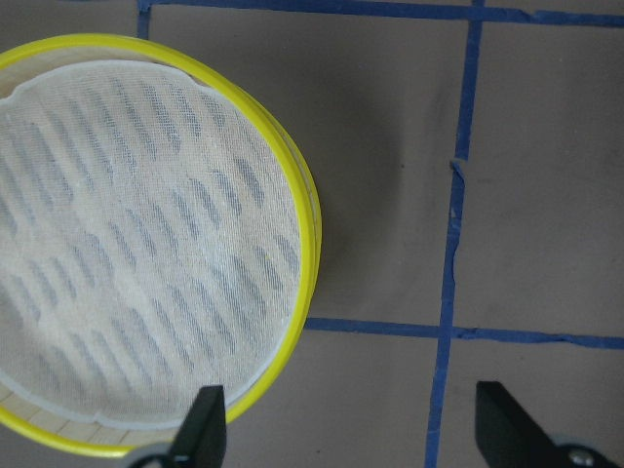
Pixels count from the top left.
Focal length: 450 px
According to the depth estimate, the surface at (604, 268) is 347 mm from the camera.
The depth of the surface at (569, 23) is 323 mm.
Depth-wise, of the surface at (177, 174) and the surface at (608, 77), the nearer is the surface at (177, 174).
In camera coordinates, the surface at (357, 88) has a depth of 334 mm.
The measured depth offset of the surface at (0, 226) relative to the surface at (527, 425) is 155 mm.
